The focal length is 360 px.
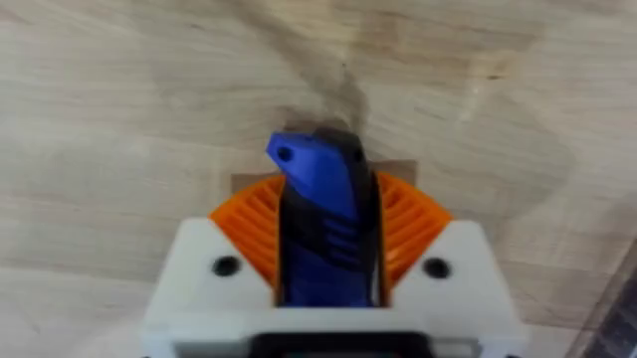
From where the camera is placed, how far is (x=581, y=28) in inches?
7.25

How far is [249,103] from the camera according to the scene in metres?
0.189

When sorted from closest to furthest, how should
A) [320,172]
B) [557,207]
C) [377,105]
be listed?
[320,172] < [377,105] < [557,207]

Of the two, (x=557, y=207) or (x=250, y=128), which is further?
(x=557, y=207)

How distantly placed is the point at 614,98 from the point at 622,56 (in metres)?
0.022

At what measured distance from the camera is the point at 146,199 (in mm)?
203

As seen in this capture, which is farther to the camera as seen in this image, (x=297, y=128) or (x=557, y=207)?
(x=557, y=207)

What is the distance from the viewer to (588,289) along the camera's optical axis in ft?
0.778

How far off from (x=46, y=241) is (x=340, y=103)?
0.185m

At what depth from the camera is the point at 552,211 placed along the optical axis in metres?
0.217

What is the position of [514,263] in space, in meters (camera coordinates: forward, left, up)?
(0.227, -0.120, -0.056)

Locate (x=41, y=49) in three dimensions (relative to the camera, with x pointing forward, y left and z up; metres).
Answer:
(0.176, 0.136, 0.060)

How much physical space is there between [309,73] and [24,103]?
0.474ft

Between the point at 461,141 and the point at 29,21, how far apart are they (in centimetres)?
22.3

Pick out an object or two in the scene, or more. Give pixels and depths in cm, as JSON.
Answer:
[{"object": "screwdriver", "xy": [317, 164], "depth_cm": 16.5}]

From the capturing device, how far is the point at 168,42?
0.177 metres

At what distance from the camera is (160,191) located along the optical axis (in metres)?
0.202

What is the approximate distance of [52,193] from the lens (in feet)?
0.653
